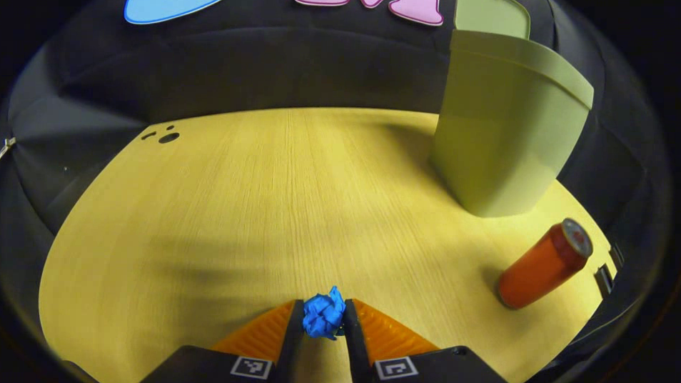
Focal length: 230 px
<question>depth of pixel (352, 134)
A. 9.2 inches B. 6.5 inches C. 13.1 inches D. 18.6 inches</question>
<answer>D. 18.6 inches</answer>
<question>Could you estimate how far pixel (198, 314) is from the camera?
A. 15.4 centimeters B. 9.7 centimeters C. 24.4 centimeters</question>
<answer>A. 15.4 centimeters</answer>
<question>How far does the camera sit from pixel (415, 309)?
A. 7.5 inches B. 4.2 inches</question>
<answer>A. 7.5 inches</answer>
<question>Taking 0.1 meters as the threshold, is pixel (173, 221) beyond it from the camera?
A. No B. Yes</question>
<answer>B. Yes</answer>
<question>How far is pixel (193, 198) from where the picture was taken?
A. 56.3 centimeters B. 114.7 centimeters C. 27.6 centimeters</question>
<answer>C. 27.6 centimeters</answer>
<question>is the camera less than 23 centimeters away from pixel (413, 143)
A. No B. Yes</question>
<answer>A. No</answer>
